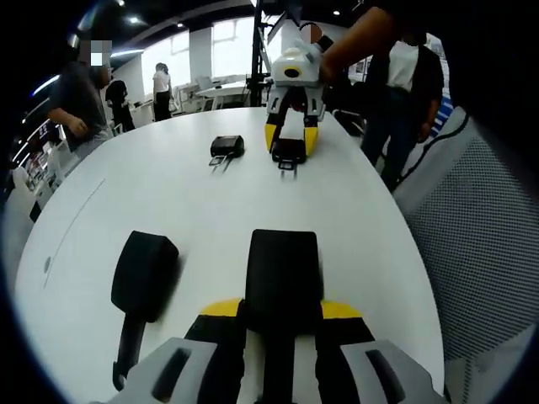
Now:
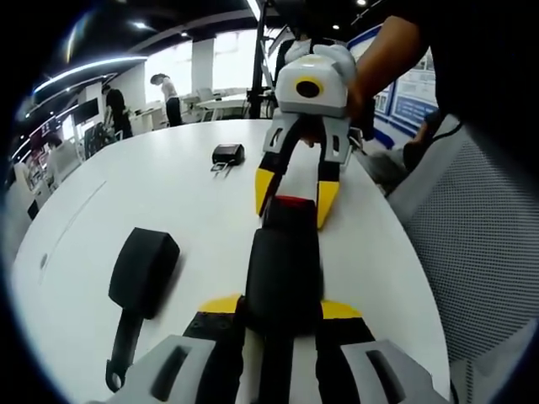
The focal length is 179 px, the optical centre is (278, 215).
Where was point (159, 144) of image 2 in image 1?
[157, 138]
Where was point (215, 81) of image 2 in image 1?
[214, 69]
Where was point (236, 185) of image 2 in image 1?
[235, 179]
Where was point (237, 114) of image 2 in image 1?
[237, 101]
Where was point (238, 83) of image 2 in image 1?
[238, 70]
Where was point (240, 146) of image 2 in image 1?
[239, 138]
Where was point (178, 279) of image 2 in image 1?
[178, 281]
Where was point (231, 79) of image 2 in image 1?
[230, 67]
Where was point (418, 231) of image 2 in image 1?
[422, 226]
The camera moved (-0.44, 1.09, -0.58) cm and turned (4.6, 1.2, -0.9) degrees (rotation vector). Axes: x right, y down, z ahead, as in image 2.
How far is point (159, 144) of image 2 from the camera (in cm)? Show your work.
Match in image 1: (157, 138)
Lens distortion: too large to triangulate
Depth ≈ 40.2 cm
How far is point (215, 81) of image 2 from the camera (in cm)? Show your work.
Match in image 1: (214, 69)
Lens distortion: too large to triangulate
Depth ≈ 312.4 cm
